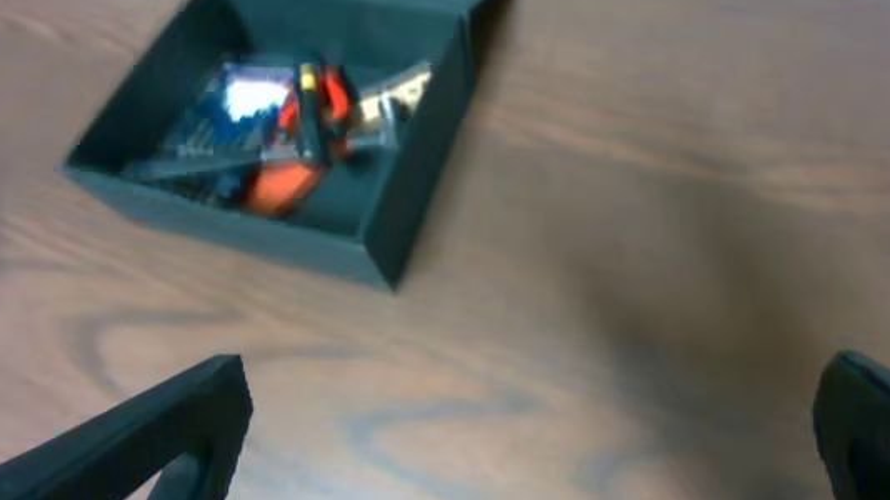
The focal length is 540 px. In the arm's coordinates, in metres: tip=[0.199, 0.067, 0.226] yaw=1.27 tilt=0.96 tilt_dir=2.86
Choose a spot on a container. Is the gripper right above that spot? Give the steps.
Container: pixel (419, 170)
Spot straight below the gripper: (515, 480)
Error right in the picture ≈ -0.061 m
Error up in the picture ≈ 0.176 m
Picture right, in the arm's axes = (cos(yaw), sin(yaw)) = (cos(1.27), sin(1.27)) = (0.296, 0.955)
Picture up, in the arm's axes = (-sin(yaw), cos(yaw)) = (-0.955, 0.296)
Move = error right · picture right + error up · picture up = -0.061 · (0.296, 0.955) + 0.176 · (-0.955, 0.296) = (-0.186, -0.006) m
New position = tip + move = (0.199, 0.067) + (-0.186, -0.006) = (0.013, 0.061) m
Length of the move = √((-0.186)² + (-0.006)²) = 0.186 m
Lined up (within 0.02 m)? 0.186 ≥ 0.02, so no
